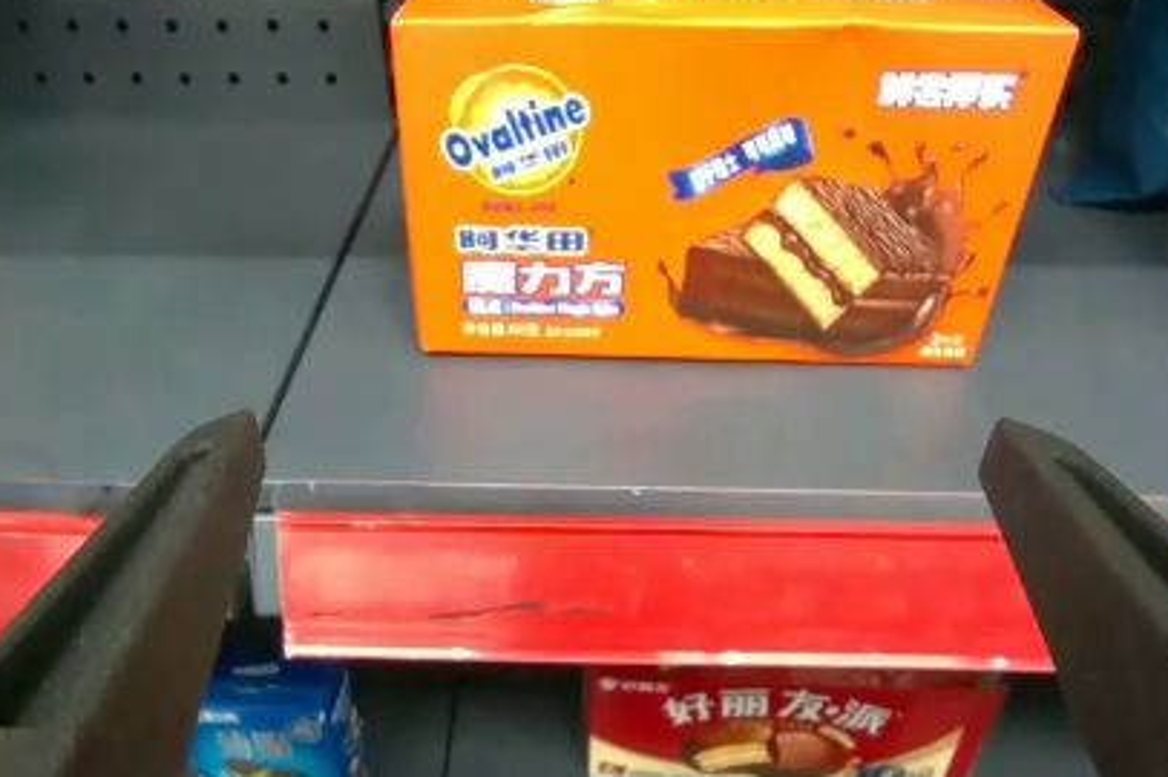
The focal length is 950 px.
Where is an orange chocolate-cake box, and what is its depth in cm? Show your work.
Pixel: (726, 174)
Endpoints: (401, 164), (1031, 178)
Size in pixels = √((1031 - 401)² + (178 - 164)²) = 630 px
Actual size ≈ 18.1 cm
Depth = focal length × actual size / size in pixels = 950 × 18.1 / 630 = 27.3 cm
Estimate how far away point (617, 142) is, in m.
0.268
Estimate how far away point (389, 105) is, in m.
0.497
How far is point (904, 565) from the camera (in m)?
0.258
